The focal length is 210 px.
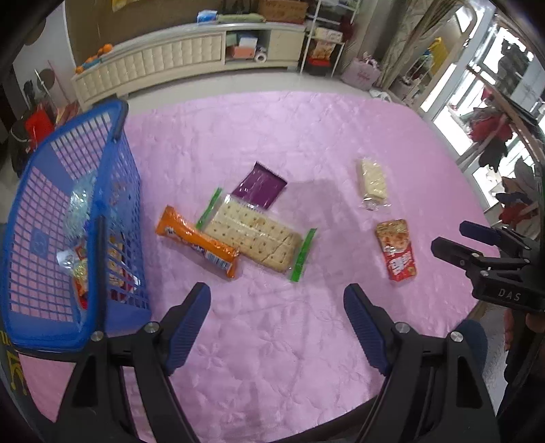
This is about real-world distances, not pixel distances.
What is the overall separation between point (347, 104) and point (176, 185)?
410 millimetres

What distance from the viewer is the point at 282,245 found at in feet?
0.784

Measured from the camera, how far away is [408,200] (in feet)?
1.040

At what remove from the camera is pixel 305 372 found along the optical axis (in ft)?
0.621

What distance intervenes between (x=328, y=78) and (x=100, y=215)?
5.860ft

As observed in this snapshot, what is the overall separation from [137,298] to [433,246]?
0.903 feet

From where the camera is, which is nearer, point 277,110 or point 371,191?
point 371,191

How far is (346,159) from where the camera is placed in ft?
1.074

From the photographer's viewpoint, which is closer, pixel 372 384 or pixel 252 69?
pixel 372 384

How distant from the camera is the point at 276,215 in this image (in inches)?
10.29

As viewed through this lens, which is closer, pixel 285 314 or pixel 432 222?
pixel 285 314

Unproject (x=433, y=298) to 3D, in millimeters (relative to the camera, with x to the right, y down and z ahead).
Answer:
(253, 113, 248)

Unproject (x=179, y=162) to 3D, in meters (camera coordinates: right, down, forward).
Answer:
(-0.141, -0.096, 0.277)

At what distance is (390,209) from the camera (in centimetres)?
30.0

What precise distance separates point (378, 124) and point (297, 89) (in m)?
1.017

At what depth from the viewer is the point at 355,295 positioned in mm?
98

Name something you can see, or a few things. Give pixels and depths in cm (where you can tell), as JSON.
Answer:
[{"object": "pink quilted cloth", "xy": [279, 334], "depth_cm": 20.6}, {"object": "orange wrapped bar", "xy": [197, 242], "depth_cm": 21.8}, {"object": "blue plastic basket", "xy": [44, 327]}, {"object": "purple packet", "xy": [260, 185], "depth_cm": 27.2}]

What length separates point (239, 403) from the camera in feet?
0.526
